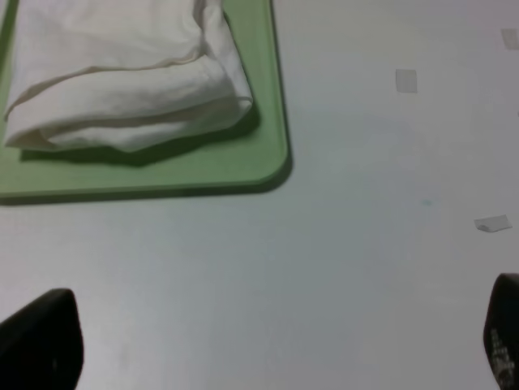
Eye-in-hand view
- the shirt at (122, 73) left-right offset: Left by 0.111m.
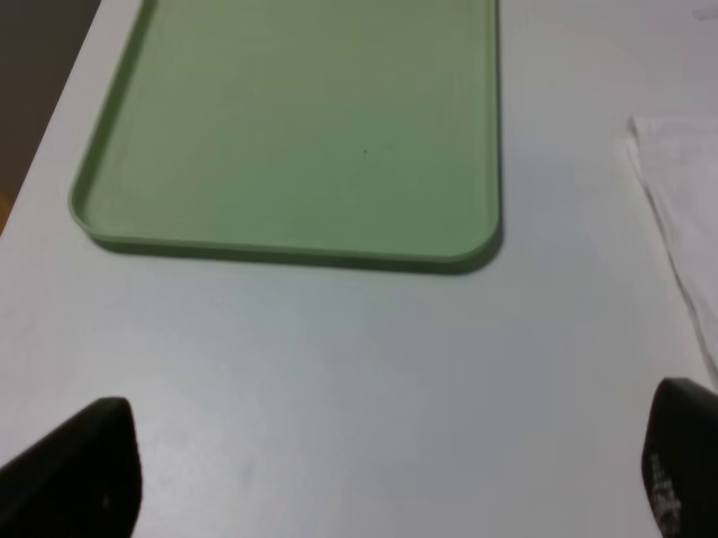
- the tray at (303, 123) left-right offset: Left by 0.038m.
